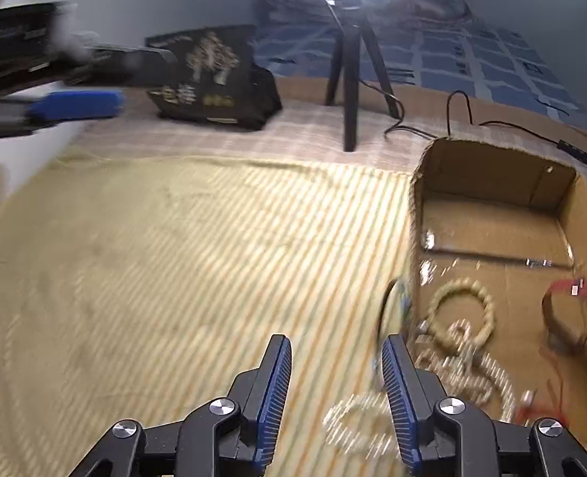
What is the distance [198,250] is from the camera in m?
0.302

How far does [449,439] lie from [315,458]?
14.4cm

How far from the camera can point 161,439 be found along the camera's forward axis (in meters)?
0.069

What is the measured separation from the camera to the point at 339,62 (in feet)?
1.325

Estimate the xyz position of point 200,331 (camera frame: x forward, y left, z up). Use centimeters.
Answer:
(24.6, 7.4, -7.1)

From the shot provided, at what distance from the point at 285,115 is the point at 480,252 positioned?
0.333 metres

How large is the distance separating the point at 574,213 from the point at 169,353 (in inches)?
15.09

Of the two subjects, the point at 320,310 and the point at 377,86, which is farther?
the point at 377,86

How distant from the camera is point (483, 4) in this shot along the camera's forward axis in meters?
1.010

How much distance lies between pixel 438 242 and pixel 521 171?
0.118 m

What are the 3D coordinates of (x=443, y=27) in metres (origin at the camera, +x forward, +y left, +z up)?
(0.847, -0.458, 0.704)

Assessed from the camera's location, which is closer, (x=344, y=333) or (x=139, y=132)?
(x=344, y=333)

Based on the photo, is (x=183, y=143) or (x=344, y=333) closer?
(x=344, y=333)

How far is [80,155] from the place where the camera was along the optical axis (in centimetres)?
47.1

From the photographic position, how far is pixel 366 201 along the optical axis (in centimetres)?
31.6

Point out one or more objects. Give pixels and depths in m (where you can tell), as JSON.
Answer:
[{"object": "beaded bracelet", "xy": [463, 307]}, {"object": "pearl bracelet", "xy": [363, 426]}, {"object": "striped sheet", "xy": [155, 250], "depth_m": 0.311}, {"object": "red watch", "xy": [579, 313], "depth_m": 0.197}, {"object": "thin dark bangle", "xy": [390, 302]}]

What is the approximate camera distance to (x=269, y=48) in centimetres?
77.9

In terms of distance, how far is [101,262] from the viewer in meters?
0.310
